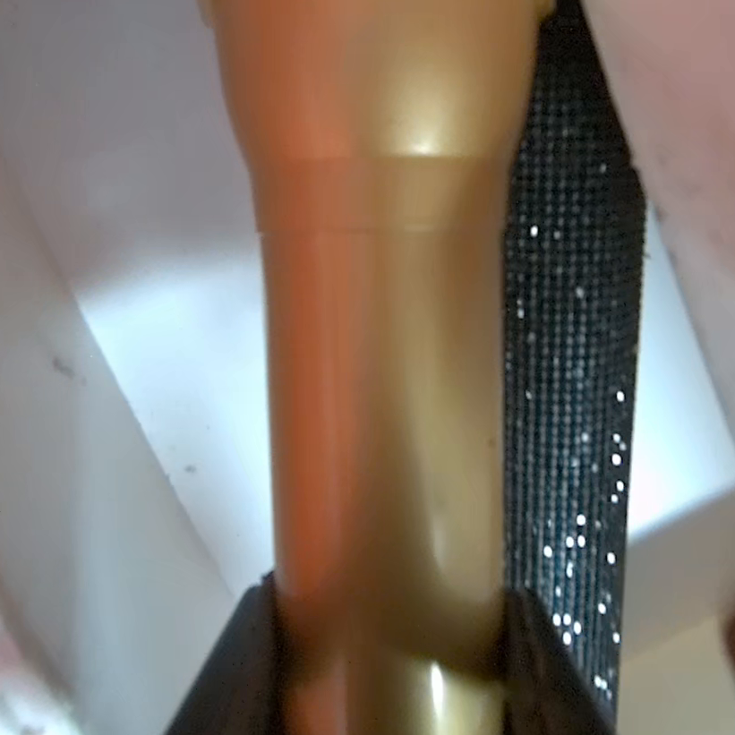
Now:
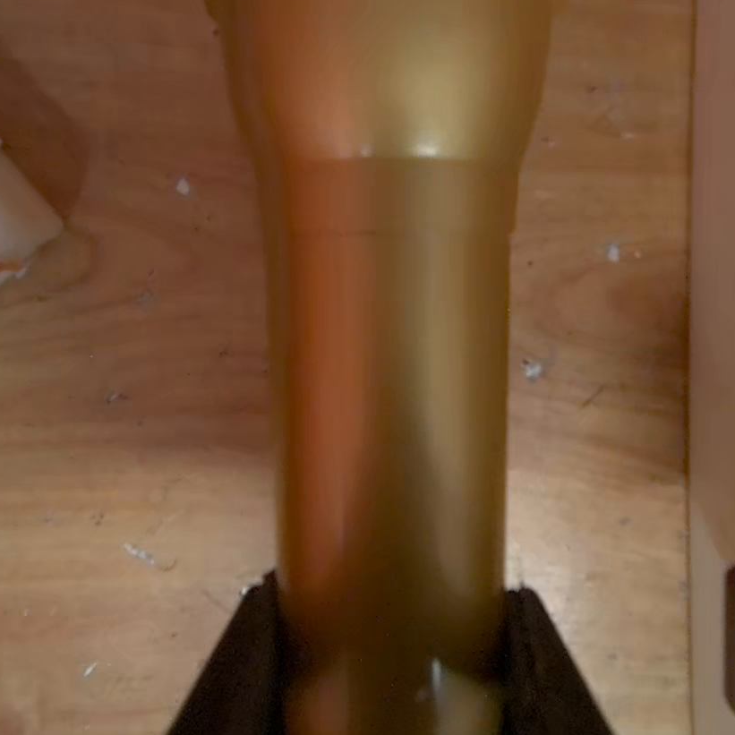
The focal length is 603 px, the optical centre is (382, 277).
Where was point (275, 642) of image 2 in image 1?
on the gripper
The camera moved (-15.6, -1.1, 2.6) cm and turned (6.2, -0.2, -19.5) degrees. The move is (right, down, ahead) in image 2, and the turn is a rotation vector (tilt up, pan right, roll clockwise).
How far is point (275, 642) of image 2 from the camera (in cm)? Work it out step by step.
Same point in image 1: it moves with the camera, so can't triangulate
Depth: about 8.1 cm
